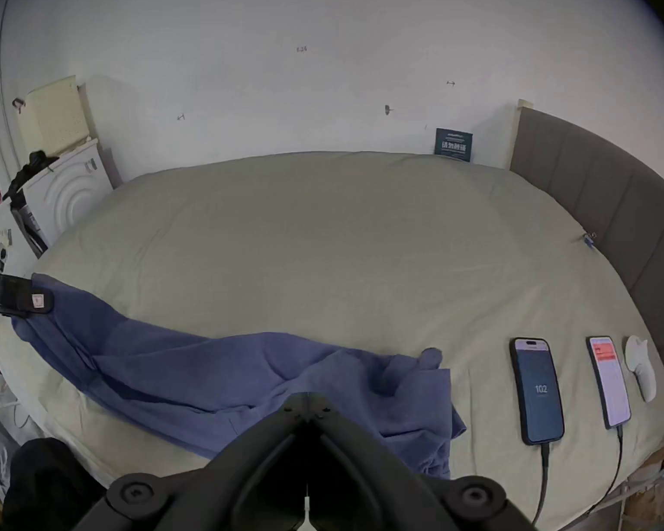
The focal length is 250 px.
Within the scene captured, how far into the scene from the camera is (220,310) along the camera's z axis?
0.329m

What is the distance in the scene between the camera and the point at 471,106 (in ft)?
2.681

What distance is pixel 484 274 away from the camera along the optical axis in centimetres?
37.0

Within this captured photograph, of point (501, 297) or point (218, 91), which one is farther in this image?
point (218, 91)

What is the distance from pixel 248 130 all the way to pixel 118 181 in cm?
100.7

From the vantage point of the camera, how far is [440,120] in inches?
34.98

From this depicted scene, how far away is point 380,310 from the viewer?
32.5 cm

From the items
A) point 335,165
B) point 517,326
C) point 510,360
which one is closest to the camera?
point 510,360

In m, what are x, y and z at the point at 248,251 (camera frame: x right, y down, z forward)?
(-0.152, -0.028, 0.434)

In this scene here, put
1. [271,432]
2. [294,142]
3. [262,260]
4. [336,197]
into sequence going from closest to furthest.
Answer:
[271,432] → [262,260] → [336,197] → [294,142]

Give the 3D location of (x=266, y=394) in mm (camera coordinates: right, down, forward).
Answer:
(-57, 114, 193)

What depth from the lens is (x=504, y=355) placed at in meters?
0.262

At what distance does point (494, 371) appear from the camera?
0.247 m

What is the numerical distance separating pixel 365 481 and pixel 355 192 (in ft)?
2.016

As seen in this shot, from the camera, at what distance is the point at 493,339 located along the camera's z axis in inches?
11.02

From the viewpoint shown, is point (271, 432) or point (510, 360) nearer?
point (271, 432)

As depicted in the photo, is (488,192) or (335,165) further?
(335,165)

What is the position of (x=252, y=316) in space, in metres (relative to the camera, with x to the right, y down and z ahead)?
(-0.109, 0.069, 0.321)

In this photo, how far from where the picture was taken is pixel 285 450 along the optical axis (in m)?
0.063

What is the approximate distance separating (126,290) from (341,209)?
0.487m

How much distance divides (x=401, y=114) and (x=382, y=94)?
0.111 meters

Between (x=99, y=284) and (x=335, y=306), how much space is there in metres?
0.526

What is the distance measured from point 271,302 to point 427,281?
23.5cm
